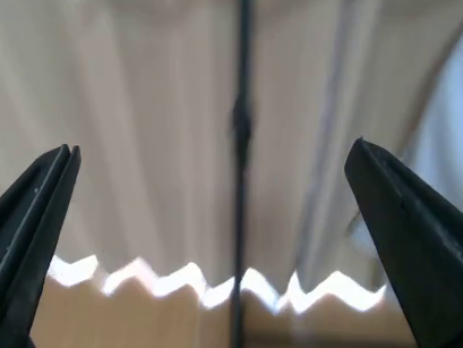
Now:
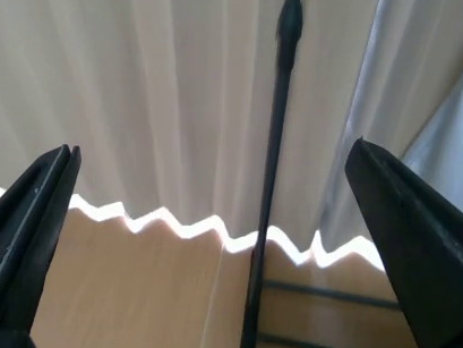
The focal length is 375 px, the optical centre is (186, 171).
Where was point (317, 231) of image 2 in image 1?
[294, 273]
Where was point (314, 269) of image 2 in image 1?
[292, 316]
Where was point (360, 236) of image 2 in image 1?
[337, 271]
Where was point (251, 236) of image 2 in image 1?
[228, 284]
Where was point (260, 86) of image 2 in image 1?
[222, 148]
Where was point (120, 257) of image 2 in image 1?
[96, 318]
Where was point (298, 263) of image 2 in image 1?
[276, 311]
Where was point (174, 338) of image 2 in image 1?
out of view
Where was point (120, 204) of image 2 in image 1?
[94, 258]
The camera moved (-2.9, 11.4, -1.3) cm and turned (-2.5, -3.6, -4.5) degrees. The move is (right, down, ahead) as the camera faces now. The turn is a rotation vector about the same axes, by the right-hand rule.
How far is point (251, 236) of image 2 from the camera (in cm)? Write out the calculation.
In image 1: (228, 284)
Lens distortion: small
With the camera's turn undone = (228, 284) rotated by (2.5, 3.6, 4.5) degrees = (243, 271)
Shift in y = 271 − 236 = 35 px
Pixels from centre = 271 − 171 = 100 px
Depth = (focal length × move down − pixels from centre × move ahead) / shift = (375 × 11.4 − 100 × (-1.3)) / 35 = (4275 − (-130)) / 35 = 4405 / 35 = 125.9 cm
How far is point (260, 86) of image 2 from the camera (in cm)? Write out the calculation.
In image 1: (222, 148)
Lens distortion: small
With the camera's turn undone = (222, 148) rotated by (2.5, 3.6, 4.5) degrees = (248, 135)
Shift in y = 135 − 86 = 49 px
Pixels from centre = 135 − 171 = -36 px
Depth = (focal length × move down − pixels from centre × move ahead) / shift = (375 × 11.4 − (-36) × (-1.3)) / 49 = (4275 − 46.8) / 49 = 4228.2 / 49 = 86.3 cm
